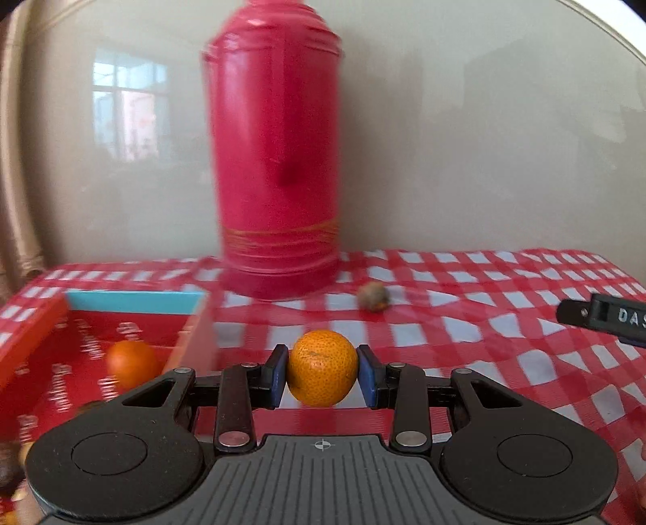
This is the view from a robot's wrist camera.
- Turn the image a quarter turn counterclockwise. Which of the red thermos or the small brownish fruit at (374,297) would then be further right?
= the small brownish fruit
- A shout from the camera bounces off each object. Which of the small brownish fruit at (374,297) or the orange mandarin at (322,366) sends its echo back slower?
= the small brownish fruit
